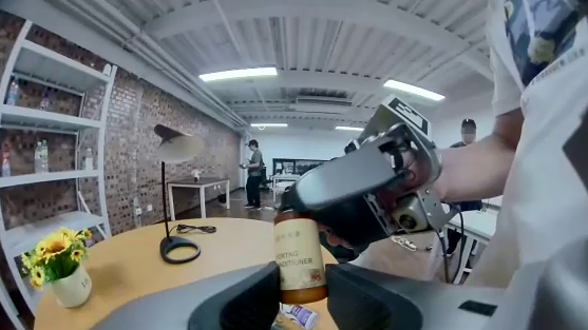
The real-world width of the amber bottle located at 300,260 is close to 30 millimeters.
